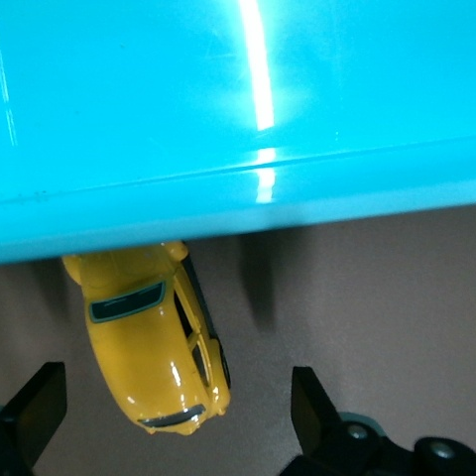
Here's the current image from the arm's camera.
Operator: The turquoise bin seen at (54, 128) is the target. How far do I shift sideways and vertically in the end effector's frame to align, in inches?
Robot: 2.1 inches left / 4.3 inches up
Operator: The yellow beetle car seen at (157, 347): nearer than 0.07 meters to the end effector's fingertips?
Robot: Yes
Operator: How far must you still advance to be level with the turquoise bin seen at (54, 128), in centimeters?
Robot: 0.5 centimeters
